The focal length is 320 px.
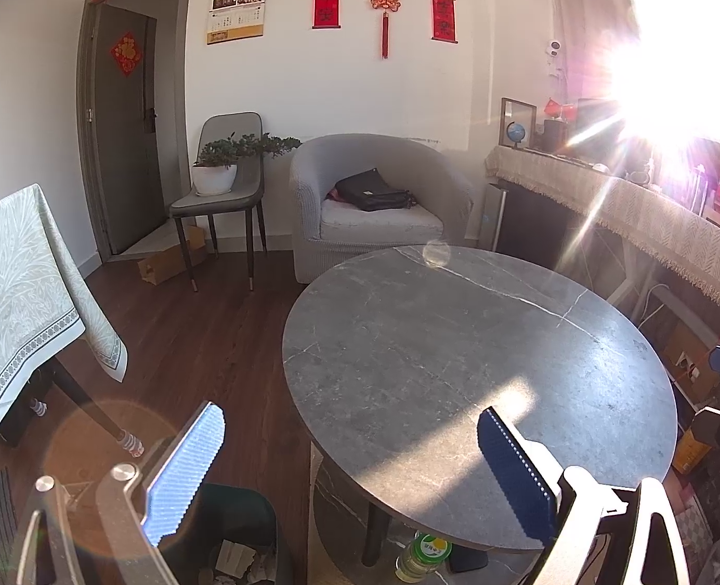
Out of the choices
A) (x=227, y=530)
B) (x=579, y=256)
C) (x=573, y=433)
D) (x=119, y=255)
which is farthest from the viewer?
(x=119, y=255)

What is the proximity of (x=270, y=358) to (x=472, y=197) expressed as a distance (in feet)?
3.042

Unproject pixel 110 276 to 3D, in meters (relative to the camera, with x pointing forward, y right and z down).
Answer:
(1.555, -1.557, -0.135)

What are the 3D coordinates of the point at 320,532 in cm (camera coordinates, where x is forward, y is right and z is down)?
(43.3, -6.5, 41.2)

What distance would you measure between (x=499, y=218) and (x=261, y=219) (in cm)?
124.2

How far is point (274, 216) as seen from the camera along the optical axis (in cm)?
170.9

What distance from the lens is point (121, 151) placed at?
1.708m

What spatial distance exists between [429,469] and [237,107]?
177.3cm

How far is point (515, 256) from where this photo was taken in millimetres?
1609

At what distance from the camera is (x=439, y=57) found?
132.4 centimetres

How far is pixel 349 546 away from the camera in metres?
0.410

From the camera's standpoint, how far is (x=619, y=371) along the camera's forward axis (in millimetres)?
263

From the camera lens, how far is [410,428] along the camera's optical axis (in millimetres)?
214

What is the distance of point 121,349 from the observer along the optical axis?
502 millimetres

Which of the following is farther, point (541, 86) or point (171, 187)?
point (171, 187)

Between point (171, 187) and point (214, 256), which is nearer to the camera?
point (214, 256)

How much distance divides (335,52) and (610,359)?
170.2 centimetres

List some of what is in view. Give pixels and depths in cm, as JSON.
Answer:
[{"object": "dark trash bin", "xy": [247, 555], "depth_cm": 42.4}, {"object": "round grey marble table", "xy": [481, 347], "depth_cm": 29.9}, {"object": "potted plant", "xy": [221, 180], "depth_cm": 127.4}, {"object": "bottle", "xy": [423, 555], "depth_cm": 28.3}, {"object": "black bag", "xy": [377, 206], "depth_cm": 128.1}]
